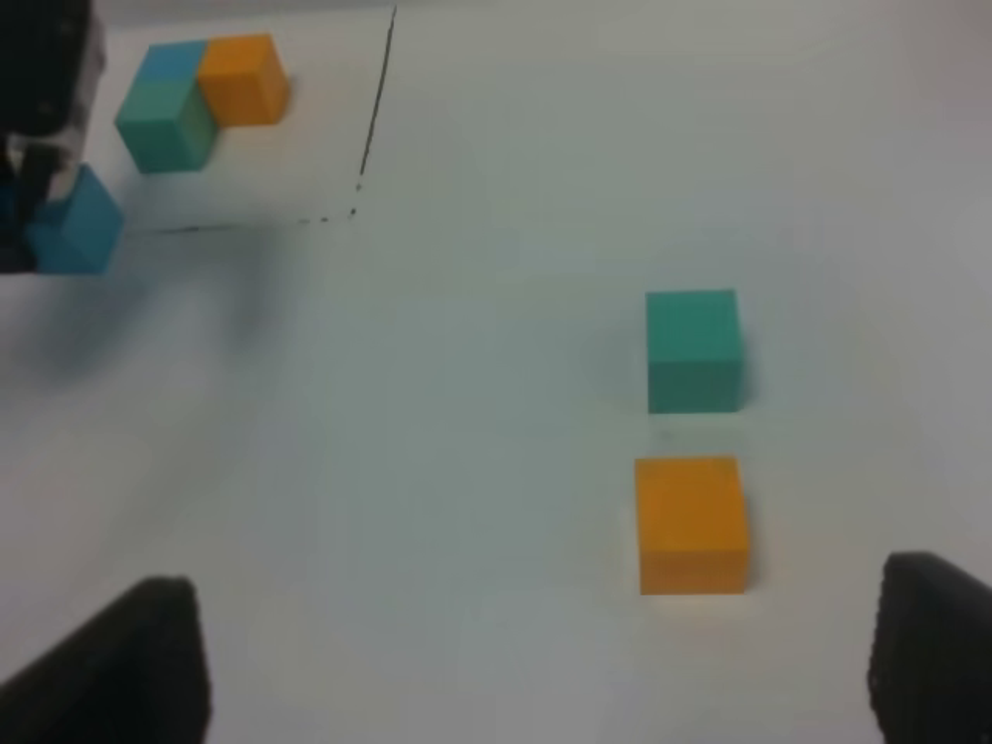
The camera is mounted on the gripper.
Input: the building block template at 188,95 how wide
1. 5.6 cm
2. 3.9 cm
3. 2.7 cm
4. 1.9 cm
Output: 1.
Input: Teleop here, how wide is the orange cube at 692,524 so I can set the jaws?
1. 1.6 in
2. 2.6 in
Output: 1.
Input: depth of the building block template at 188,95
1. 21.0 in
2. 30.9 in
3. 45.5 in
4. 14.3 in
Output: 1.
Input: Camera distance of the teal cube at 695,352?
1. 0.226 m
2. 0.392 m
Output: 2.
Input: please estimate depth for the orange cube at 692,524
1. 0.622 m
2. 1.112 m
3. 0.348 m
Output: 3.
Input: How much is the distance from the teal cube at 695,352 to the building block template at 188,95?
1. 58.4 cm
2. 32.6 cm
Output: 2.
